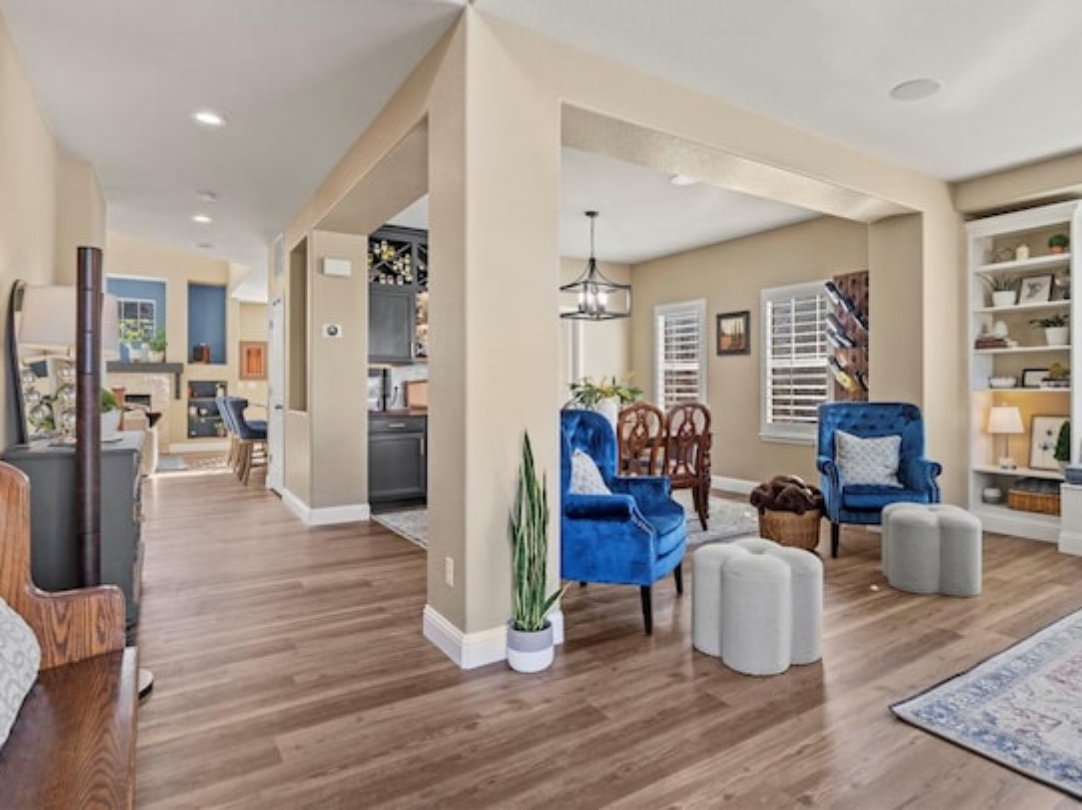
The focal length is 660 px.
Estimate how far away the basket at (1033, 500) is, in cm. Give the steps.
Opposite edges: (1006, 499), (1060, 504)
True size: about 39.4 cm
Size in the image = sqrt((1060 - 1006)^2 + (504 - 499)^2) = 54 px
Distance = focal length * true size / size in the image = 660 * 39.4 / 54 = 481.6 cm
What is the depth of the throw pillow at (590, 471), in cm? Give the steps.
Opposite edges: (581, 450), (581, 495)
True size: about 22.8 cm
Size in the image = 495 - 450 = 45 px
Distance = focal length * true size / size in the image = 660 * 22.8 / 45 = 334.4 cm
